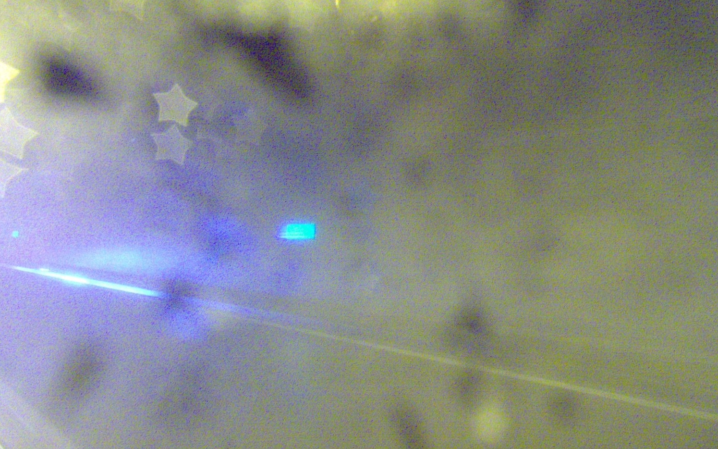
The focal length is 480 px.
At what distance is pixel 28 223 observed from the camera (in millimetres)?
25732

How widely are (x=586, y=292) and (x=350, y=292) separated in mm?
4152

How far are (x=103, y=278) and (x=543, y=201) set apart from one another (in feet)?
47.1

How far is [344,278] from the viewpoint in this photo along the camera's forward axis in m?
8.76

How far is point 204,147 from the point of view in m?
12.5

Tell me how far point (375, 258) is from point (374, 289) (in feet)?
1.68

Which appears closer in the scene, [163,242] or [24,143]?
[163,242]

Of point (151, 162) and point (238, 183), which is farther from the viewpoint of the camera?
point (151, 162)

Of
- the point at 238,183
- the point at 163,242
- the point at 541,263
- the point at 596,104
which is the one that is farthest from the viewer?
the point at 163,242

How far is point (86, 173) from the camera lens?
18.6 meters

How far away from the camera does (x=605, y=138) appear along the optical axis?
5.66 metres

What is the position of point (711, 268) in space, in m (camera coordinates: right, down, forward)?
(3.75, 0.45, 4.87)

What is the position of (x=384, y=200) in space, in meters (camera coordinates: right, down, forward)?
(0.45, -0.40, 8.31)

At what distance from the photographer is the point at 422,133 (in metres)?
7.60

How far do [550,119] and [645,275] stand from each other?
2226 mm

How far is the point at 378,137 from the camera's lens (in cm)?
831

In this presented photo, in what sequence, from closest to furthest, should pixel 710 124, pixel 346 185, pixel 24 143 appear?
1. pixel 710 124
2. pixel 346 185
3. pixel 24 143

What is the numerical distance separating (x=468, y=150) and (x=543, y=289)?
7.36 ft

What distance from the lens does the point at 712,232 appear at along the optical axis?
4.90 meters

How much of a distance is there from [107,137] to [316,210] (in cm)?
1004

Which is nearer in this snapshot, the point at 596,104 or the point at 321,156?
the point at 596,104

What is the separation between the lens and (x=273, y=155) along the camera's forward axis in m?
10.4

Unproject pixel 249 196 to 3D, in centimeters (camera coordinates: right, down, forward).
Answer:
(-251, -63, 1128)
